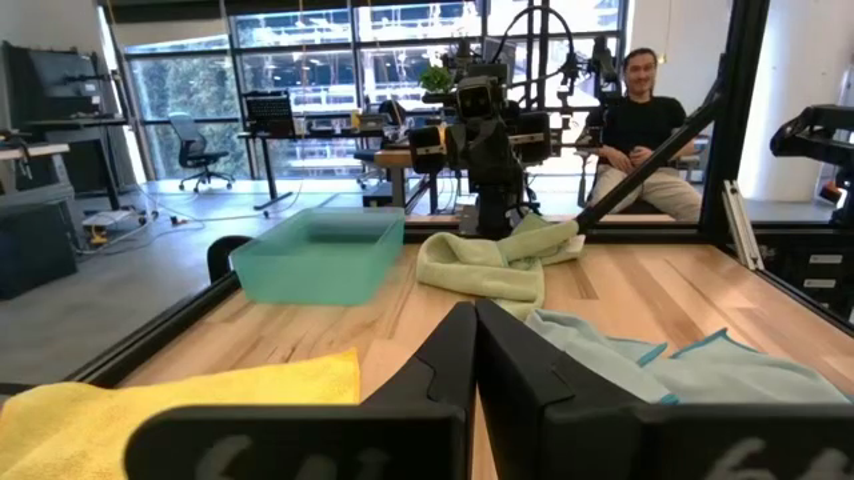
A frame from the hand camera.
Operator: If the gripper wants to steer clear of the light blue towel at 715,372, which way should it move laterally?
Robot: Left
Operator: Along the horizontal axis, is the end effector left of the yellow towel at 70,422? (Y/N)
Robot: N
Operator: With this view, which vertical direction should the gripper go to line up with the yellow towel at 70,422?
Robot: Down
